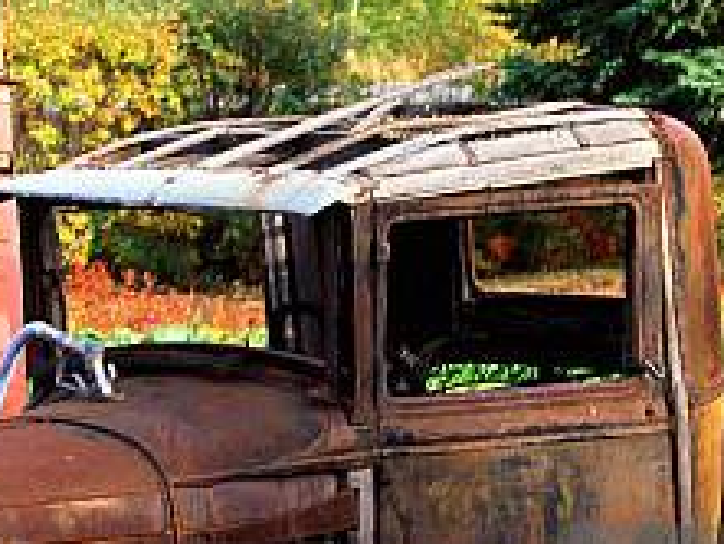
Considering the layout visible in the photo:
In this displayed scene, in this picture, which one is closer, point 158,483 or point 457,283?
point 158,483

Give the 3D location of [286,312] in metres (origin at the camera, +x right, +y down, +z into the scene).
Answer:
(-0.21, 0.12, 7.82)

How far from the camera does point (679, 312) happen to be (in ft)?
24.2

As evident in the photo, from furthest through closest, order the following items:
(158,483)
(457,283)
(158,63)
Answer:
(158,63) > (457,283) > (158,483)

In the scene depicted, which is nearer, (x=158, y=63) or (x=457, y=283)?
(x=457, y=283)

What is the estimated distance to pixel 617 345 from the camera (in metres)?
7.77

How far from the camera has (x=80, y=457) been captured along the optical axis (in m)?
6.49

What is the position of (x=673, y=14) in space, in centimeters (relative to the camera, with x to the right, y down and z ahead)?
(262, -216, 2333)

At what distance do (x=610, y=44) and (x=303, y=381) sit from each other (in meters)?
17.6

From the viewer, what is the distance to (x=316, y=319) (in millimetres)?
7366

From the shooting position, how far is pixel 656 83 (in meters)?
23.6

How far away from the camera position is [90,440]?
661 centimetres

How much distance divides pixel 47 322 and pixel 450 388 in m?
1.16

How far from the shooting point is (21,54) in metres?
22.9

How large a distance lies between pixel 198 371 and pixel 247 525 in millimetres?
733

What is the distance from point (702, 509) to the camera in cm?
744

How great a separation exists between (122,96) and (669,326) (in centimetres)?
1639

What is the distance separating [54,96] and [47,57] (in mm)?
331

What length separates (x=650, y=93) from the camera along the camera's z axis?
2340 centimetres

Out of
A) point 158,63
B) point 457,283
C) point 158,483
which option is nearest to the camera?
point 158,483

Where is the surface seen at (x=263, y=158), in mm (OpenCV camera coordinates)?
(-255, -292, 7175)

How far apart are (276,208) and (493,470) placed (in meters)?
0.88
